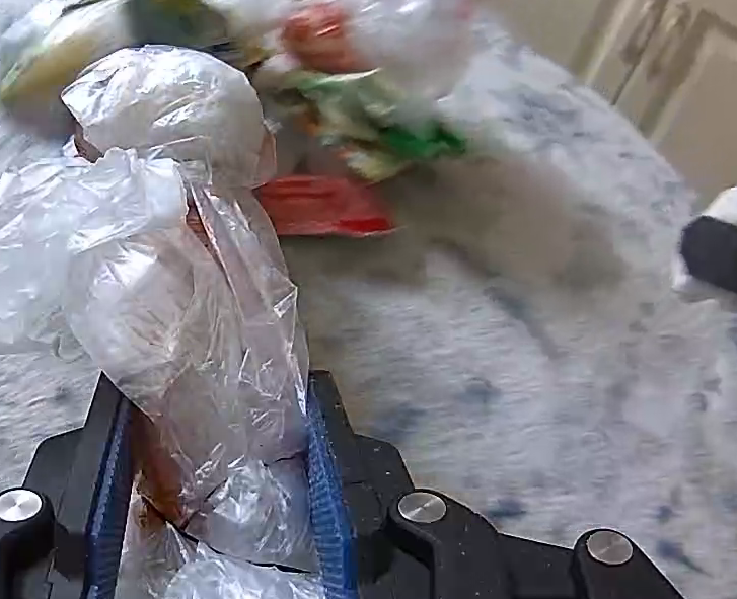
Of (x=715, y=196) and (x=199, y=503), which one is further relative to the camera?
(x=715, y=196)

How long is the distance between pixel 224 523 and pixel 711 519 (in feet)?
0.705

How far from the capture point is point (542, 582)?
0.251ft

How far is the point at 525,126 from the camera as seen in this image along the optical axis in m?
0.347

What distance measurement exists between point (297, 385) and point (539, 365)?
0.505 ft

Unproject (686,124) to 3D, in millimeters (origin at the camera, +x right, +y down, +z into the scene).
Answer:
(474, -231, 828)

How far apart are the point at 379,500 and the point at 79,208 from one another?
77 millimetres

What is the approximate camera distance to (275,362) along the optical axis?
115 millimetres

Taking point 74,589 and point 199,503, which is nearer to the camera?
point 74,589

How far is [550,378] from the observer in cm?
24.4

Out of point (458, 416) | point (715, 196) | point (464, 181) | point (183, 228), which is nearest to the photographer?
point (183, 228)

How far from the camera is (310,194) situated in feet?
0.725

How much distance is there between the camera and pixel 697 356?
0.911ft

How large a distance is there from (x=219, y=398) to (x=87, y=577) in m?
0.043

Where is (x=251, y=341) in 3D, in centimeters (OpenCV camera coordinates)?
(-2.1, 0.8, 11.4)

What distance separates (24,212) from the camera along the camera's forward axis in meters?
0.113

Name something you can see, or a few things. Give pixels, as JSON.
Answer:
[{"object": "clear plastic bag", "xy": [182, 248]}]

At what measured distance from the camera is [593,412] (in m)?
0.241
